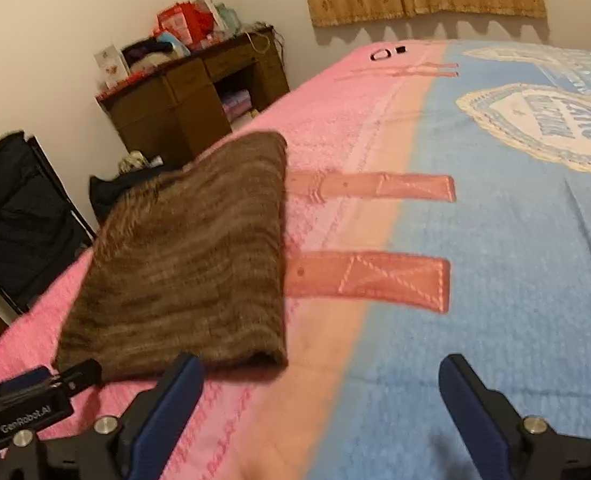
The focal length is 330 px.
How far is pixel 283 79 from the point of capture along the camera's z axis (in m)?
2.083

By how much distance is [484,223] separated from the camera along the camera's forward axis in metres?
0.214

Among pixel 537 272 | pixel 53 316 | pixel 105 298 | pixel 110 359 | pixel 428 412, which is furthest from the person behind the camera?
pixel 53 316

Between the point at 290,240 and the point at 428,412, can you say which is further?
the point at 290,240

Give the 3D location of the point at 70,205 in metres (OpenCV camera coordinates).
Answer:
(-1.043, -0.183, 1.259)

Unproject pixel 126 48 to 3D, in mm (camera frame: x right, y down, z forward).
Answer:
(-919, -1041, 1374)

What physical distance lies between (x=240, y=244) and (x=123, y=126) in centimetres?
177.6

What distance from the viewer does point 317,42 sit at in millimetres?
1901

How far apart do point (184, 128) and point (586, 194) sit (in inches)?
61.70

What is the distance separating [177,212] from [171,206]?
0.69 inches

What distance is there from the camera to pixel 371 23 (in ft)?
5.491

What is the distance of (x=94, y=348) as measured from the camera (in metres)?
0.205

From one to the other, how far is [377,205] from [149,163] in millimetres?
1711

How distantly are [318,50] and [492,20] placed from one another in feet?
3.715

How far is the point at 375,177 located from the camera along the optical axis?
0.978 feet

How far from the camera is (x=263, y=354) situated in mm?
186

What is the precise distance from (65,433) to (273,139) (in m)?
0.325

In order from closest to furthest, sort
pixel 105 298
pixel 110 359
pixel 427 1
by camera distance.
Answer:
1. pixel 110 359
2. pixel 105 298
3. pixel 427 1

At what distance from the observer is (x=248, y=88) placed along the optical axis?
194.3 centimetres

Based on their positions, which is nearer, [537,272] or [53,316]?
[537,272]

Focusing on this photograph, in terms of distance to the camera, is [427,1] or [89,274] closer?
[89,274]

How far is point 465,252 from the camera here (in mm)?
201

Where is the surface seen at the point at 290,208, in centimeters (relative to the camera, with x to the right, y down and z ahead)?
(-0.4, -2.8, 29.2)
